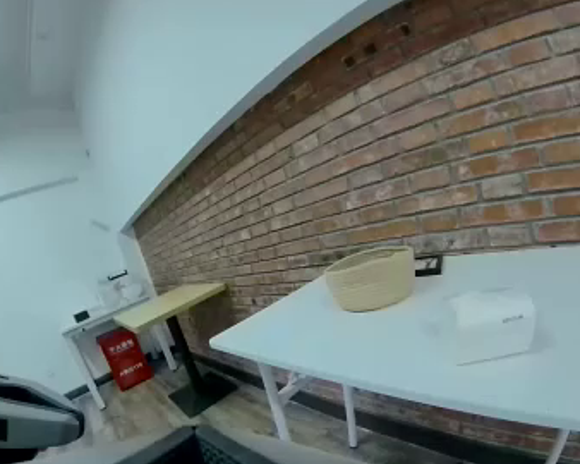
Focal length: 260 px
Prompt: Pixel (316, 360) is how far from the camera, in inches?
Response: 14.8 inches

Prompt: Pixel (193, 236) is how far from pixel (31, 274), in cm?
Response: 158.2 centimetres

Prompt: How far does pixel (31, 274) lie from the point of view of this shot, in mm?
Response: 1496 millimetres

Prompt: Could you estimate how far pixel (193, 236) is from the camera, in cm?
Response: 159.2 centimetres

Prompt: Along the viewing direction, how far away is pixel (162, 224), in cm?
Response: 183.5 centimetres

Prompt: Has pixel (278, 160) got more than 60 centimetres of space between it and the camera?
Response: yes

